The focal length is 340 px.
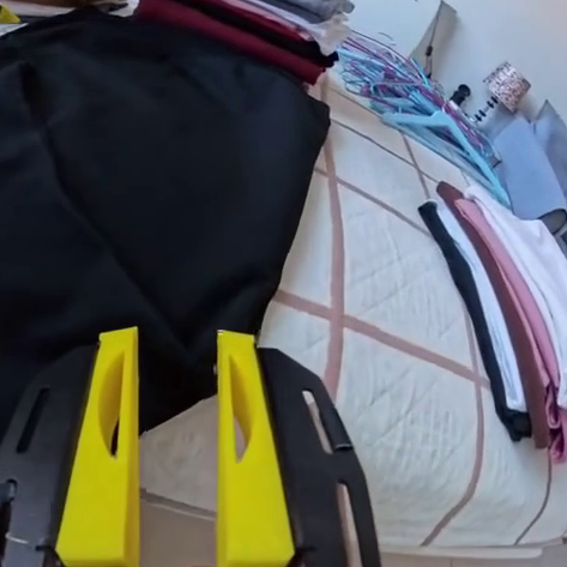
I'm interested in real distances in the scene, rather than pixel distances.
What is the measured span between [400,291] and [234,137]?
19.6cm

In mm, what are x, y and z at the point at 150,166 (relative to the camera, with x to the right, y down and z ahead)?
(-90, -90, 232)

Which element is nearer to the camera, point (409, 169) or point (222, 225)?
point (222, 225)

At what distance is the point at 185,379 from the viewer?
156 mm

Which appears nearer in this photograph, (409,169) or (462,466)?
(462,466)

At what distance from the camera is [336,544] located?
2.22 inches

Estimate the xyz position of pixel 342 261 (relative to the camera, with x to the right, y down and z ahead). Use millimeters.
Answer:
(47, -18, 279)

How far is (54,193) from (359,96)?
0.651m

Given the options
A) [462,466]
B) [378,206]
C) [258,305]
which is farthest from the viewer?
[378,206]

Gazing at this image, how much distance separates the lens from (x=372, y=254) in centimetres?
30.8

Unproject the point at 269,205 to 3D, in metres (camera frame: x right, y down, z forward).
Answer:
(-0.009, -0.057, 0.251)

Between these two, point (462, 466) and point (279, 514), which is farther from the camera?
point (462, 466)

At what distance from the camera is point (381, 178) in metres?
0.427

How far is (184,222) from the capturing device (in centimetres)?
21.2

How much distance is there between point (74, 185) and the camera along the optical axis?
193 mm

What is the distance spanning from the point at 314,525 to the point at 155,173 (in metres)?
0.236

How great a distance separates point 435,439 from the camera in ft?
0.771

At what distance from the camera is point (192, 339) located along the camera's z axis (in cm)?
16.8

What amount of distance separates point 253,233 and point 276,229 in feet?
0.063

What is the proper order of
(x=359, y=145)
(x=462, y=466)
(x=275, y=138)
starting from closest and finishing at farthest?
(x=462, y=466) < (x=275, y=138) < (x=359, y=145)

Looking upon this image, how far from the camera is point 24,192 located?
6.81 inches

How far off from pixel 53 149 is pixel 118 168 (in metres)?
0.052

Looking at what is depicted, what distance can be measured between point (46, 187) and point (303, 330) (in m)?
0.192
